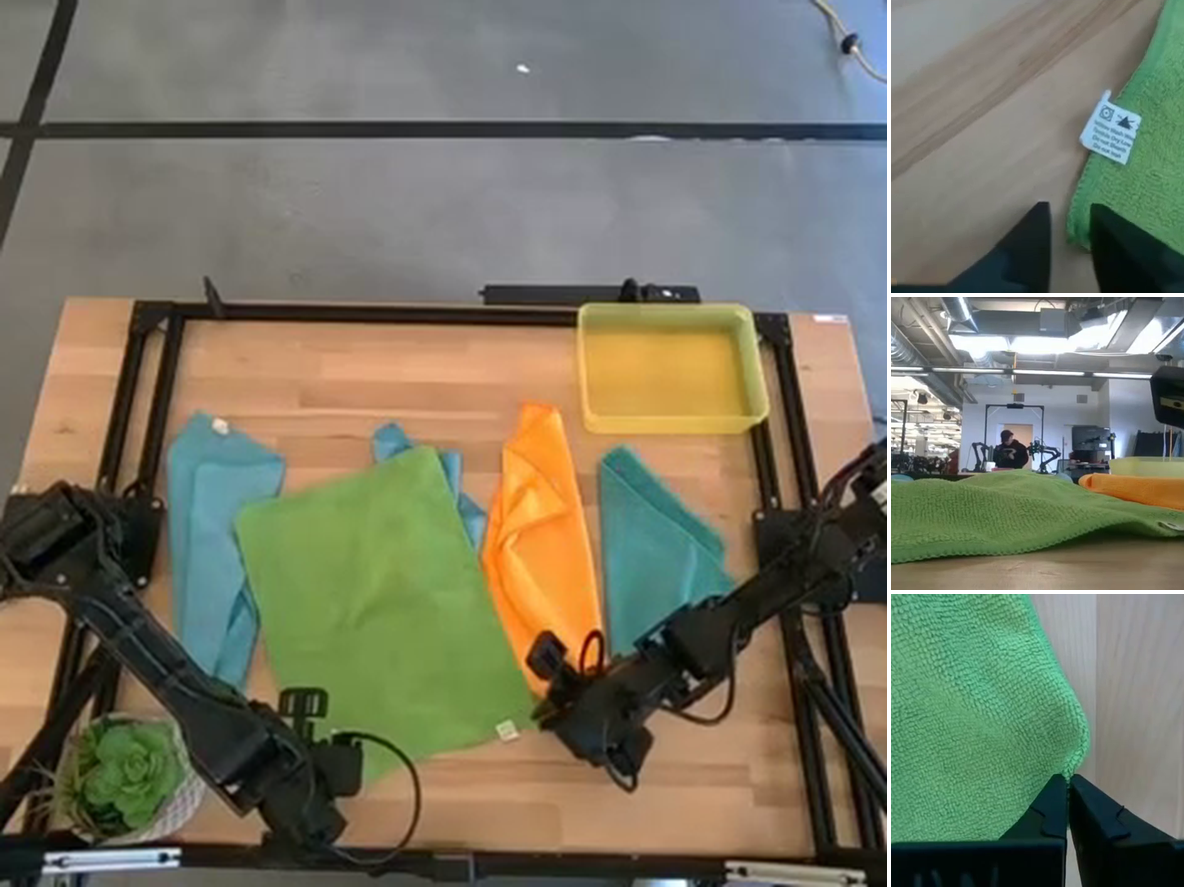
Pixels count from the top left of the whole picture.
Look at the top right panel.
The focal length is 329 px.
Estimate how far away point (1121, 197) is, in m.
0.122
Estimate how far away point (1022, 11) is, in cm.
12.9
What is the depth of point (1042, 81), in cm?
12.5
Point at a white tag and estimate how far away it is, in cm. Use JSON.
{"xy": [1111, 128], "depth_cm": 12.5}
